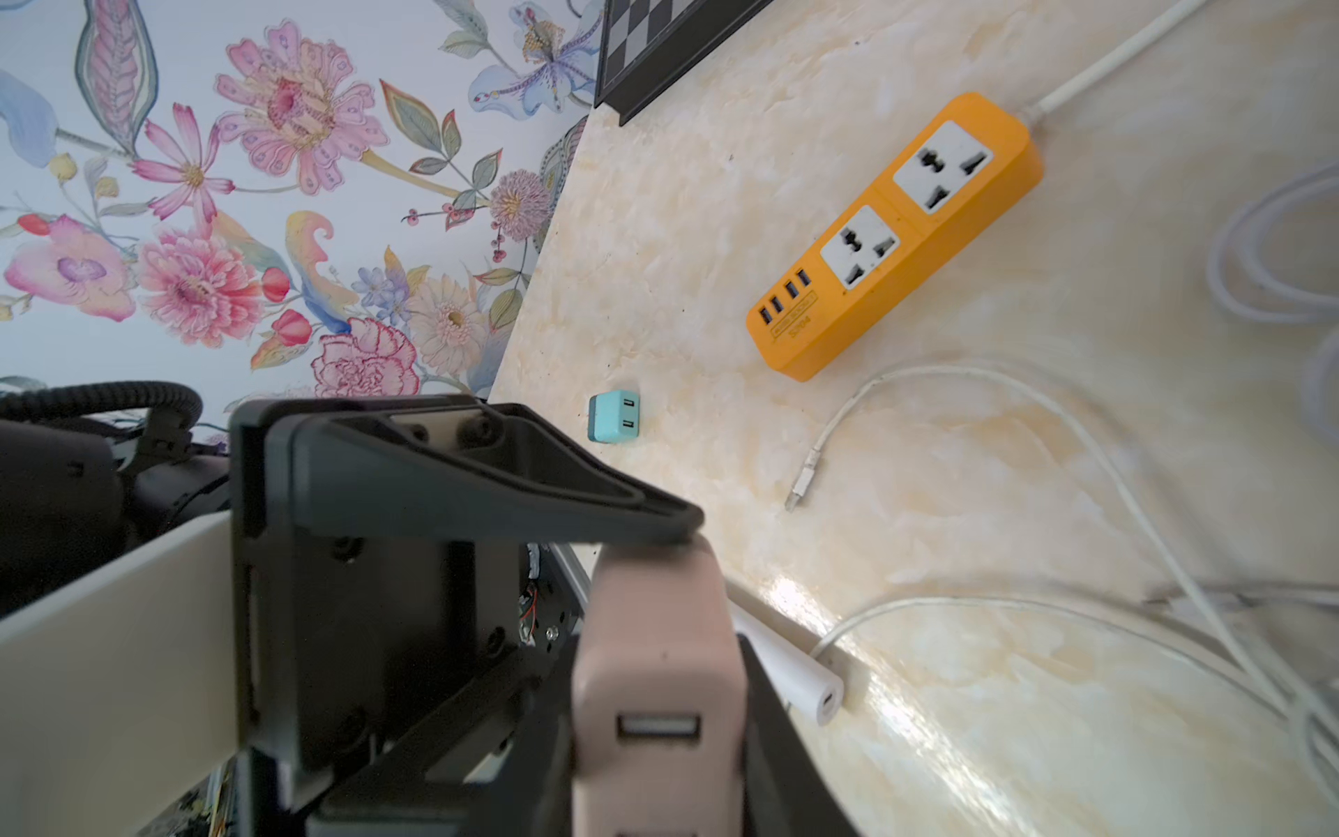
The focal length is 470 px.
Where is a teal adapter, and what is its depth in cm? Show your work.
Pixel: (616, 408)
Edges: (588, 416), (639, 416)
Size in the image = 639 - 588 = 51 px
Actual size ~ 4.7 cm
Depth = focal length * actual size / size in the image = 470 * 4.7 / 51 = 43.3 cm
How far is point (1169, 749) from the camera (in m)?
0.168
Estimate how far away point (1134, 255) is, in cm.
19.7
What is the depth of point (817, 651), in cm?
26.3
